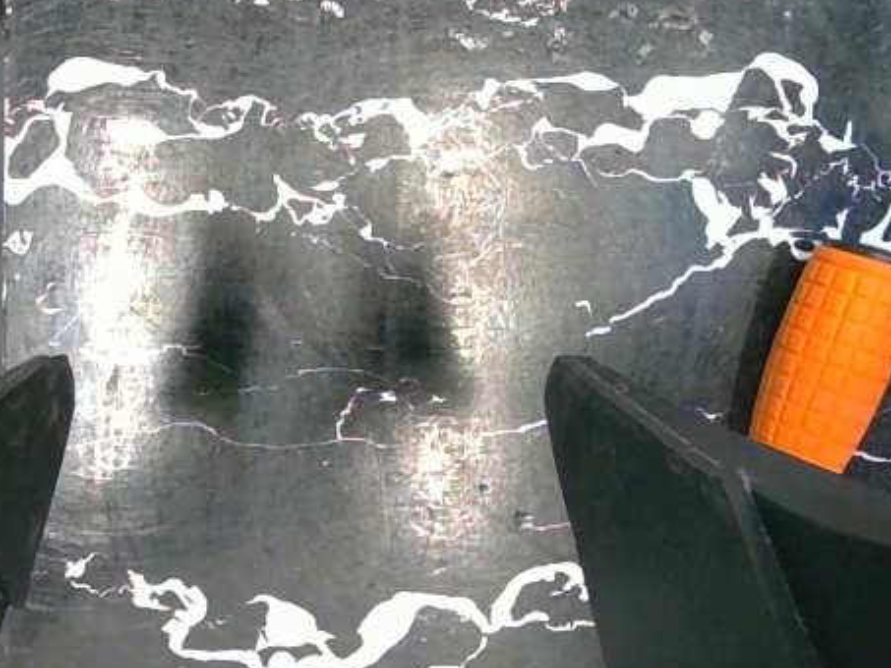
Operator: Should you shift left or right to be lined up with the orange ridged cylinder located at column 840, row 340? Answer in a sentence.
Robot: To grasp the orange ridged cylinder located at column 840, row 340, the jaws have to slide right.
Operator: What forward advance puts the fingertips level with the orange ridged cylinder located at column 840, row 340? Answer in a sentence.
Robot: Ignoring sideways offset, the orange ridged cylinder located at column 840, row 340 is ahead of the fingertips along the gripper's axis by 3.5 centimetres.
